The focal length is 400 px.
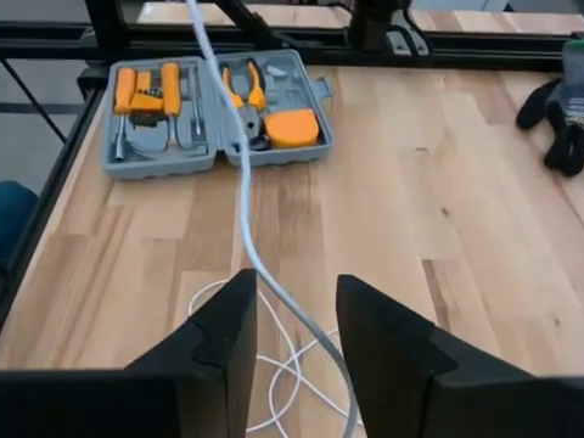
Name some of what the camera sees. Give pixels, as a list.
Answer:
- cord [245, 208]

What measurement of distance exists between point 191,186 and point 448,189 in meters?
0.272

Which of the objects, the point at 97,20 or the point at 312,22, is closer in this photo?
the point at 97,20

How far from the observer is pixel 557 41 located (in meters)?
0.607

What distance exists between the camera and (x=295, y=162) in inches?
17.27

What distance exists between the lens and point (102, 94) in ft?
1.613

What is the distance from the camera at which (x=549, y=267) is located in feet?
1.246

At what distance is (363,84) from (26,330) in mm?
476

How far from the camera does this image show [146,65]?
19.76 inches

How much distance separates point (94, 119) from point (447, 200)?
0.414 m

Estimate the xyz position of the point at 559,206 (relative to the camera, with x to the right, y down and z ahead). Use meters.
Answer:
(0.276, -0.013, 0.429)

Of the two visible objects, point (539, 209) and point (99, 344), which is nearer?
point (99, 344)

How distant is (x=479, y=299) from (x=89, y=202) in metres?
0.379

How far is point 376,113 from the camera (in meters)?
0.503

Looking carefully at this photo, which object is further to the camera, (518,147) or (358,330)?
(518,147)

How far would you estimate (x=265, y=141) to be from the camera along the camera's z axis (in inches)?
16.80

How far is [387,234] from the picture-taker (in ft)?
1.274

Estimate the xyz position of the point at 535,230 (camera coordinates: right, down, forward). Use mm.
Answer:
(240, 12, 406)
